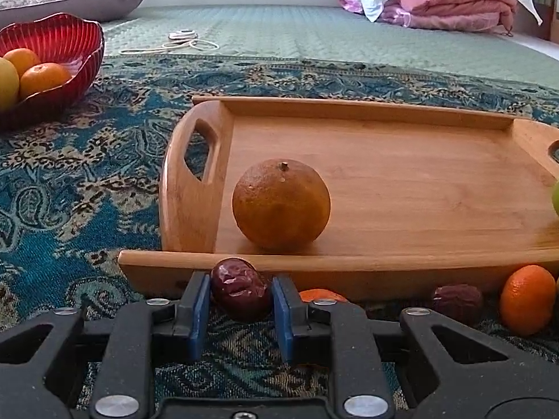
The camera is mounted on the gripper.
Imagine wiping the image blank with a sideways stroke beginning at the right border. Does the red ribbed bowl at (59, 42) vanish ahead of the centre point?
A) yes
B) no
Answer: B
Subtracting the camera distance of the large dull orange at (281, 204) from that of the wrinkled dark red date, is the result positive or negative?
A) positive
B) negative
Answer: B
